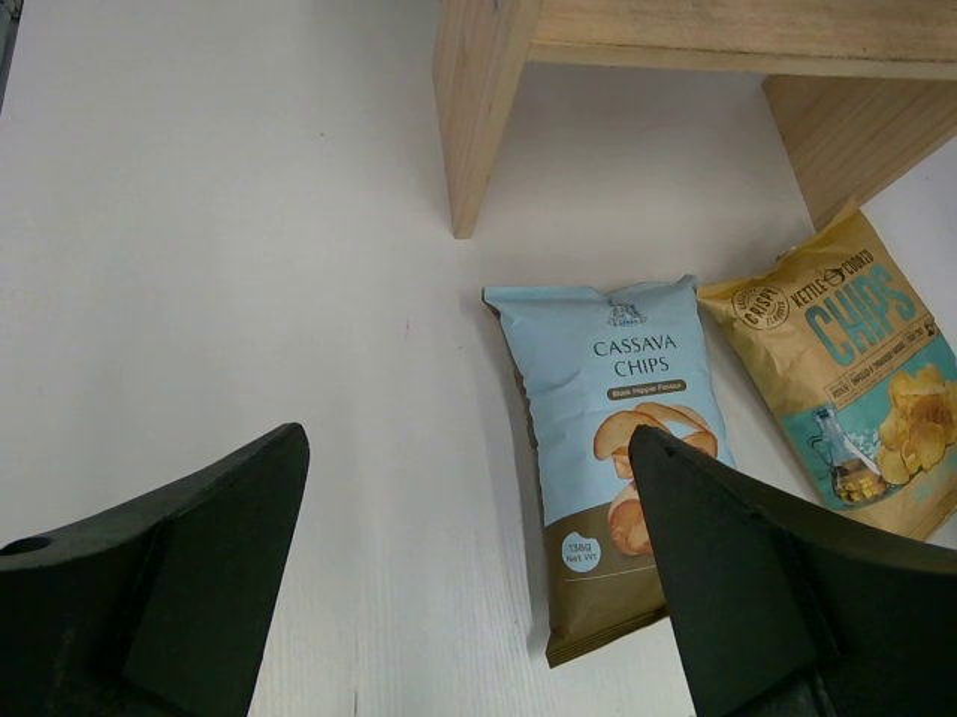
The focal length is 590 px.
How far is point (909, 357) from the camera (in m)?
0.481
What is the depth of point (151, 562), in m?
0.076
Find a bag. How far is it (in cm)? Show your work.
Pixel: (613, 365)
Edge pixels: (592, 289), (649, 621)
Size in pixels = sqrt((649 - 592)^2 + (621 - 289)^2) = 337 px
Physical size: about 25.1 cm
Depth = focal length * physical size / size in pixels = 590 * 25.1 / 337 = 43.9 cm
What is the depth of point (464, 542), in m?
0.439
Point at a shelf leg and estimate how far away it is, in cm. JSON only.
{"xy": [856, 133], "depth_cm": 55.2}
